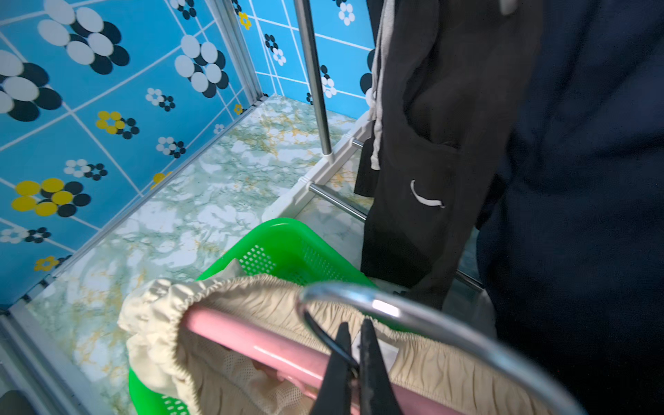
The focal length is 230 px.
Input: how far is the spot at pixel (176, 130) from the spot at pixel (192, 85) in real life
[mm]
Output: 120 millimetres.
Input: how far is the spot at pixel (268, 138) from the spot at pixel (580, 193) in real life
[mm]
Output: 629 millimetres.
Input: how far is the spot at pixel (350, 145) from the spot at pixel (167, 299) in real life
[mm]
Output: 501 millimetres.
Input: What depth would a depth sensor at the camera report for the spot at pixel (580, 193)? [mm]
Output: 185 millimetres.
